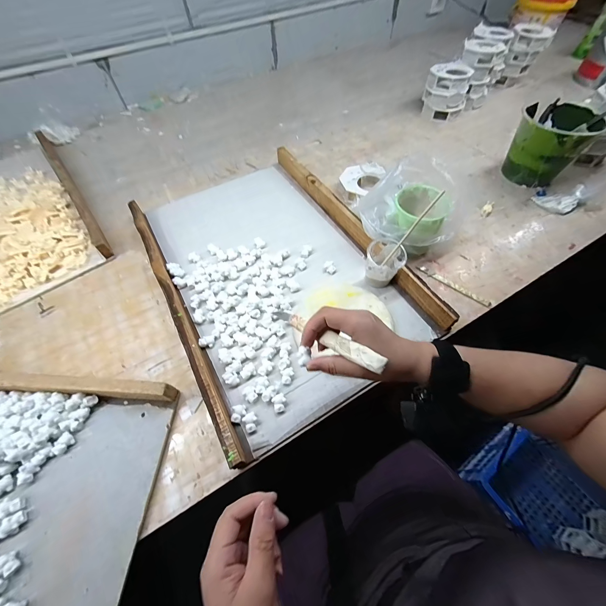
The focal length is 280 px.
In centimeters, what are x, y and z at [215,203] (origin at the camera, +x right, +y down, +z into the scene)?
(-20.5, -23.4, 64.9)

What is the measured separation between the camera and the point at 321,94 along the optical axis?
1005mm

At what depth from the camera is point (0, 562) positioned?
313 mm

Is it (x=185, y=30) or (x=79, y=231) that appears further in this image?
(x=185, y=30)

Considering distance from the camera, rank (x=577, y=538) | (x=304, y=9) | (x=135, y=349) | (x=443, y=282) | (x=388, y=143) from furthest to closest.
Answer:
1. (x=304, y=9)
2. (x=577, y=538)
3. (x=388, y=143)
4. (x=443, y=282)
5. (x=135, y=349)

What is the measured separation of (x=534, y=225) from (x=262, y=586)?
2.559ft

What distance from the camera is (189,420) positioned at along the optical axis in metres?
0.41

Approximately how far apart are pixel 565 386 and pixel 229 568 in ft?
1.14

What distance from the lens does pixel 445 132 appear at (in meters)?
0.83

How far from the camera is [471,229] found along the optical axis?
23.97 inches

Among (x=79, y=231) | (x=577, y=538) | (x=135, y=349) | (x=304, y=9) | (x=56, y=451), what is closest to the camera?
(x=56, y=451)

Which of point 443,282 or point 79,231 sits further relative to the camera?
point 79,231

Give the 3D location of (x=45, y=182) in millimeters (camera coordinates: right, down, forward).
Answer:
(-668, -314, 717)

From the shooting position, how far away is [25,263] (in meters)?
0.55

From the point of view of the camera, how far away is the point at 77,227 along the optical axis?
0.61 metres

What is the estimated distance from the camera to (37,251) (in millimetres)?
564

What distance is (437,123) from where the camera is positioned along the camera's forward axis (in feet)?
2.79

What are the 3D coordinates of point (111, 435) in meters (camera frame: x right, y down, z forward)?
(-0.272, 0.188, 0.393)

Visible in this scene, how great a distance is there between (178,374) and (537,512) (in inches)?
51.90

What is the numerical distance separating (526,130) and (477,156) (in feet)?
0.51

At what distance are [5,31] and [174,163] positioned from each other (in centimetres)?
56.3

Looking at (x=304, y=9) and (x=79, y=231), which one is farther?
(x=304, y=9)

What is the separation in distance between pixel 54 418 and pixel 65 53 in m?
1.05
